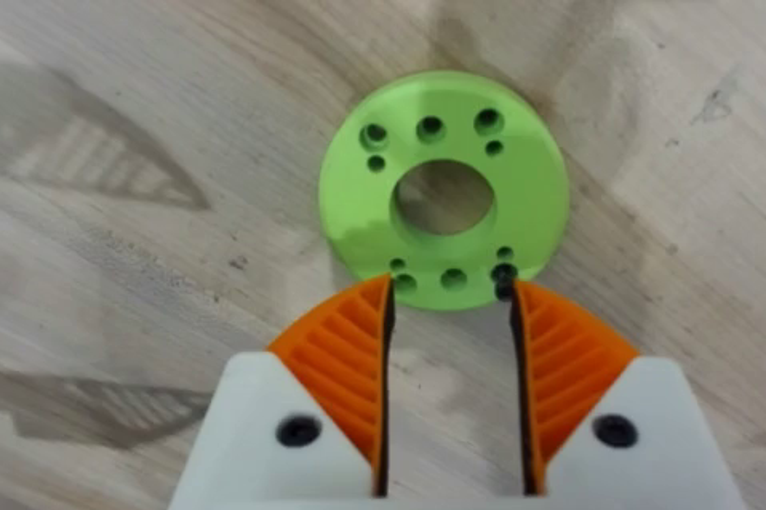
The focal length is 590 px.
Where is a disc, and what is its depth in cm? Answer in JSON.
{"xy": [531, 176], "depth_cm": 19.9}
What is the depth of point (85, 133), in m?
0.212
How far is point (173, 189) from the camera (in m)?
0.223
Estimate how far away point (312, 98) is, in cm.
20.5
